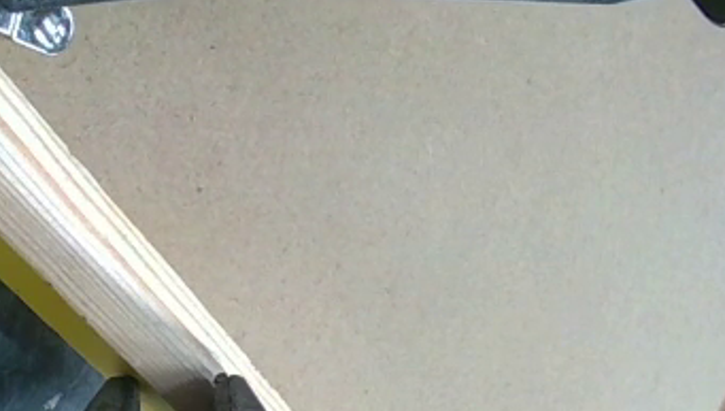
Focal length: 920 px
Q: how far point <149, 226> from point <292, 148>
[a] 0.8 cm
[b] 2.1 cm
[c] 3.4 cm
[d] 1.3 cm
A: [c] 3.4 cm
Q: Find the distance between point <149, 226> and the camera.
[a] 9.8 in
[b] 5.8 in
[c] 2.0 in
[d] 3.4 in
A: [b] 5.8 in
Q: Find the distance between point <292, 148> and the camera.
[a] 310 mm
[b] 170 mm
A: [b] 170 mm
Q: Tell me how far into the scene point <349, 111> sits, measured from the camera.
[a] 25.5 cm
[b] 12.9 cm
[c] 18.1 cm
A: [c] 18.1 cm
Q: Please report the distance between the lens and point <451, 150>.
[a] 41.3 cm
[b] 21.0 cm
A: [b] 21.0 cm
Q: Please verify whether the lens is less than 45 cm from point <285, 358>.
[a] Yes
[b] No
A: [a] Yes
